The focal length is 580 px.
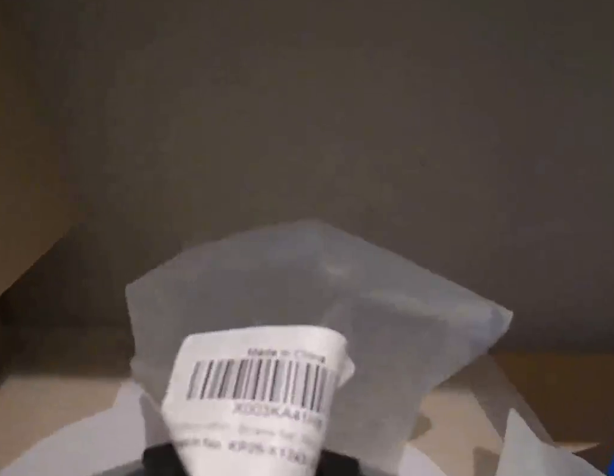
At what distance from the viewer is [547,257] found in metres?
0.337

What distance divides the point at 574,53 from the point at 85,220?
0.274m

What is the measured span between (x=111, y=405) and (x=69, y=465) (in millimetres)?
33

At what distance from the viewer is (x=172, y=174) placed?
312 mm

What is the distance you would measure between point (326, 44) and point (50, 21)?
0.139 metres

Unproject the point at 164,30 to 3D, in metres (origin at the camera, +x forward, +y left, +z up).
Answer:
(0.289, 0.070, 0.105)

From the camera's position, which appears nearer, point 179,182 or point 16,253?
point 16,253

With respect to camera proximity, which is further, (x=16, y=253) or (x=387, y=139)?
(x=387, y=139)

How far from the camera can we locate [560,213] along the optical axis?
0.329 meters

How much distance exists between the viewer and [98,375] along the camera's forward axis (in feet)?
0.679

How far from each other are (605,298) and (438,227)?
4.49 inches

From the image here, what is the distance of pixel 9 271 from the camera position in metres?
0.196

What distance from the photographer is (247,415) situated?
0.357ft

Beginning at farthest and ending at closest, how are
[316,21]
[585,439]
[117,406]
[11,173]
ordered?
[316,21]
[585,439]
[11,173]
[117,406]

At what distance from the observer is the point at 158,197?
315 millimetres

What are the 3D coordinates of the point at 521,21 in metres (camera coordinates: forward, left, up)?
(0.297, -0.108, 0.109)

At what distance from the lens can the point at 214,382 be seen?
11.5 cm

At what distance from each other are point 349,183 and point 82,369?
0.568ft

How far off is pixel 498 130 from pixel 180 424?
0.842 ft

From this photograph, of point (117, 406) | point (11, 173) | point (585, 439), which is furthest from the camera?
point (585, 439)

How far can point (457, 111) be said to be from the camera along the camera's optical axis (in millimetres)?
310

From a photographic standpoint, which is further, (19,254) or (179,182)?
(179,182)

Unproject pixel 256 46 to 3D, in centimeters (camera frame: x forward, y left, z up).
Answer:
(29.4, 2.4, 9.7)
